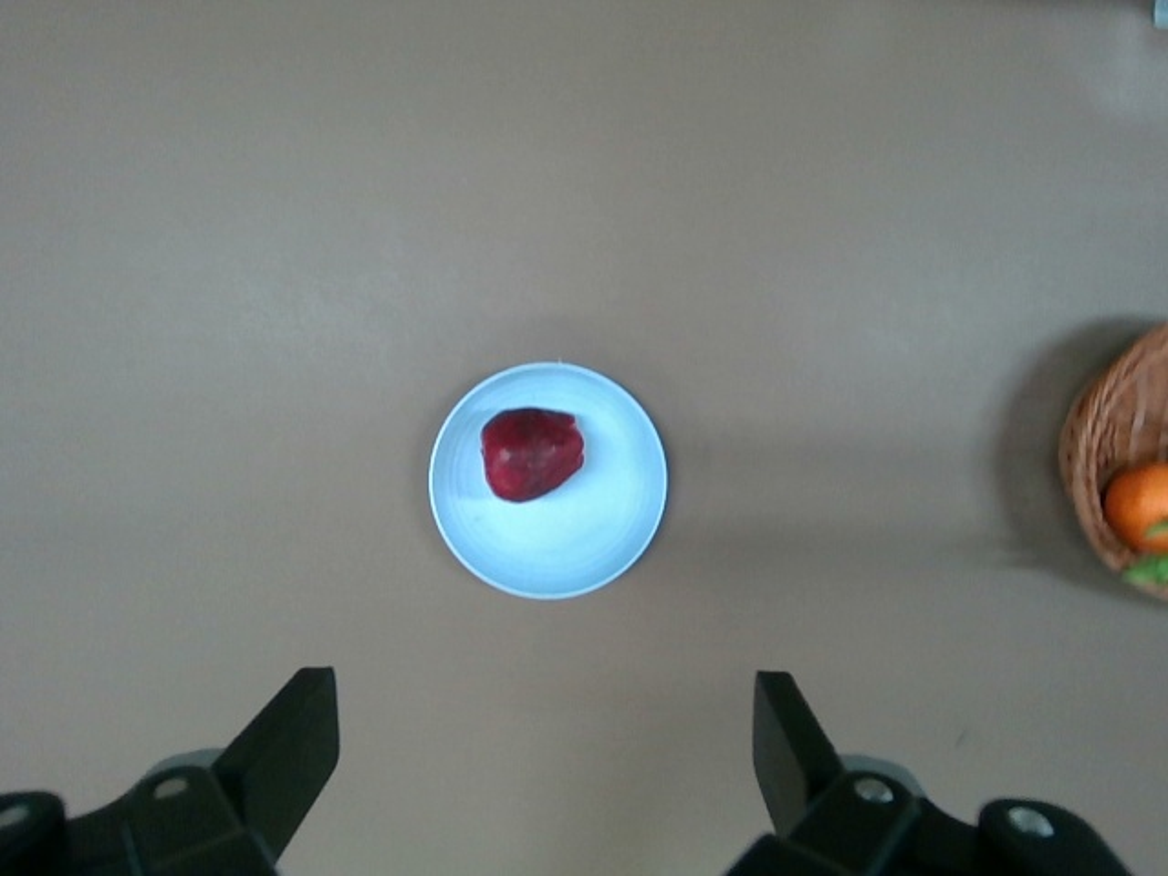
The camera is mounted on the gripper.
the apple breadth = 7.7 centimeters
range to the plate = 61.8 centimeters
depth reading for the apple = 53.9 centimeters
